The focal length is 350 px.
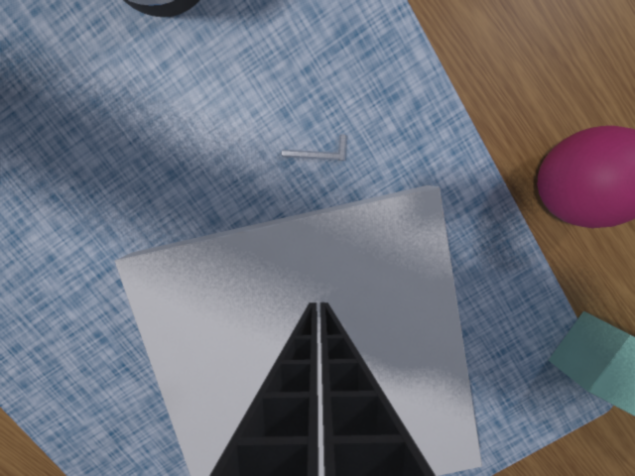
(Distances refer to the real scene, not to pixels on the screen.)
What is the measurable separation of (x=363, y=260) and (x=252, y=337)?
0.08m

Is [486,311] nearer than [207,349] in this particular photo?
No

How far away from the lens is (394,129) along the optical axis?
21.5cm

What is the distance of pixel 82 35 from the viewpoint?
201mm

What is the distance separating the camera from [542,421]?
0.848ft

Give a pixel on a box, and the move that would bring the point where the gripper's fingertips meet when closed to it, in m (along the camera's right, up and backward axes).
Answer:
(262,291), offset (-0.034, -0.002, -0.079)

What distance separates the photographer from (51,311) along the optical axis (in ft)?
0.76

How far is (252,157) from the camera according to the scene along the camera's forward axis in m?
0.22

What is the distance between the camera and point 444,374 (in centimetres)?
22.4

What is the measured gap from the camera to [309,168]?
0.22 m

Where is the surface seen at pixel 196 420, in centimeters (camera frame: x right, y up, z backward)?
(-7.9, -12.0, -22.6)

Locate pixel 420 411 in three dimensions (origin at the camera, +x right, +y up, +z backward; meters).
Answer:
(0.068, -0.114, -0.229)

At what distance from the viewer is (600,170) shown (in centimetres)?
17.3

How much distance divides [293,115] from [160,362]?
175 millimetres

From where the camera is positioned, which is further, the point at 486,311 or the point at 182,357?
the point at 486,311

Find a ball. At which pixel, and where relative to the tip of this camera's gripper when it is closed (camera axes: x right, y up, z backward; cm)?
[591, 178], offset (13.8, 6.1, -4.4)

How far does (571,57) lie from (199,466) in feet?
1.16

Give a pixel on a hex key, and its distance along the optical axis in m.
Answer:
(319, 155), 0.213 m

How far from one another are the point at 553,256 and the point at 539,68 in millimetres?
120
